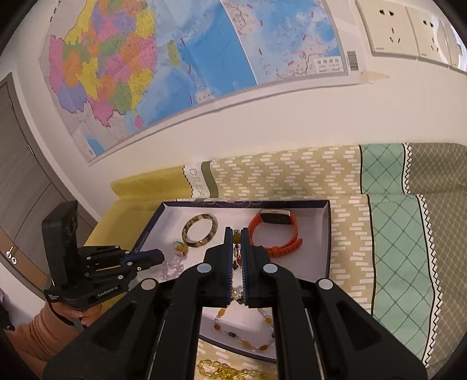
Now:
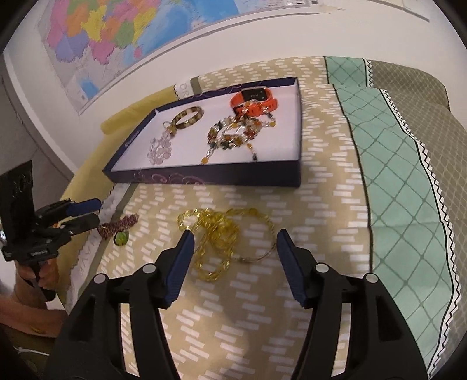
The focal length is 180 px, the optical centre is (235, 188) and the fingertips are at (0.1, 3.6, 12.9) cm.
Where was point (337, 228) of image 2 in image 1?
out of view
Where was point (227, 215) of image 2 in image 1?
[241, 373]
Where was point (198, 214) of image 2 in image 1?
[217, 367]
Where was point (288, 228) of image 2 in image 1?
out of view
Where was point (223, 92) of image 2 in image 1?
[239, 206]
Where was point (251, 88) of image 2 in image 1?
[273, 211]
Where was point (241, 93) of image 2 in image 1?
[261, 216]
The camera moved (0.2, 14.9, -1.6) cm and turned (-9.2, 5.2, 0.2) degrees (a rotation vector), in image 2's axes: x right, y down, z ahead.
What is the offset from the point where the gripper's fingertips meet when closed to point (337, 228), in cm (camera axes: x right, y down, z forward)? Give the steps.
Match in image 1: out of view, so can't triangulate
Estimated depth ≈ 11.4 cm
Right of the camera ≈ 7.5 cm
Down from the camera ≈ 2.9 cm
Offset = (right, down, depth) − fingertips = (7.5, 2.9, 11.4) − (0.1, 3.6, 12.9) = (7.4, -0.7, -1.5) cm
Between the fingers? no
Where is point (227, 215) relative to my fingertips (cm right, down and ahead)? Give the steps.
Match in image 1: (241, 373)
Lens distortion: too large to triangulate
Estimated depth ≈ 15.4 cm
Right of the camera = (x − centre x) × depth ÷ focal length = (227 − 235) × 15.4 ÷ 180 = -0.7 cm
Down from the camera = (y − centre y) × depth ÷ focal length = (215 − 188) × 15.4 ÷ 180 = 2.3 cm
Offset = (right, down, depth) − fingertips = (-0.7, 2.3, 15.4) − (0.1, 3.6, 12.9) = (-0.8, -1.3, 2.5) cm
Between the fingers? no
